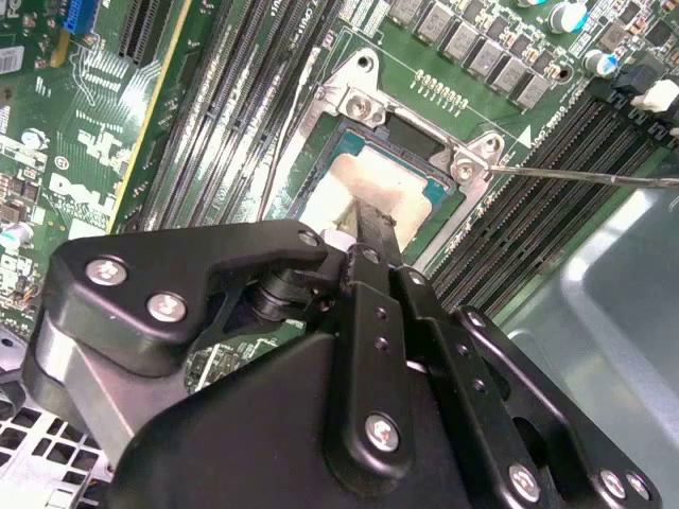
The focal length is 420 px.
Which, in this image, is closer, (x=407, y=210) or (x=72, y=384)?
(x=72, y=384)

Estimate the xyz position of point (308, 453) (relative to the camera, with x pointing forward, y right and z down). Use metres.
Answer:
(0.062, -0.004, 0.030)

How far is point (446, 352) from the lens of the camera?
0.299 ft

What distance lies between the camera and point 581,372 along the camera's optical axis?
158 millimetres

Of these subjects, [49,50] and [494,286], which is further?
[494,286]

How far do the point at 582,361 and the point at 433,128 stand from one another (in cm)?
10.5

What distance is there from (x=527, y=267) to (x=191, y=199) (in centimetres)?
14.7

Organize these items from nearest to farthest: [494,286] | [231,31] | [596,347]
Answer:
[231,31] → [596,347] → [494,286]

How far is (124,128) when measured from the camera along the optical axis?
6.10 inches

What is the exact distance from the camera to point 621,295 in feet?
0.526

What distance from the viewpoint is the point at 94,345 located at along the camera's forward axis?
66mm

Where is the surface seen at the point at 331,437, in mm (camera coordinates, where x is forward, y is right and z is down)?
(63, -1, 28)

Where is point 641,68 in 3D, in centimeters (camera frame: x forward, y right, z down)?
(13.0, 9.5, -5.8)

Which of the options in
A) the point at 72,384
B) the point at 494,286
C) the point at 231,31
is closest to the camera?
the point at 72,384

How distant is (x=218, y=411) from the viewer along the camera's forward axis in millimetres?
61

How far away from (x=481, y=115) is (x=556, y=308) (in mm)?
91

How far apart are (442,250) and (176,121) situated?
0.118 m

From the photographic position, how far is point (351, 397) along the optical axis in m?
0.067

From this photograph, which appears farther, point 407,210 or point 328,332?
point 407,210

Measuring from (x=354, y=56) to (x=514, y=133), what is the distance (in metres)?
0.066

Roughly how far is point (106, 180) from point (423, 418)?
5.93 inches

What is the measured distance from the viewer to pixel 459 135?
0.157 metres

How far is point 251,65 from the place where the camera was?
14.3 cm
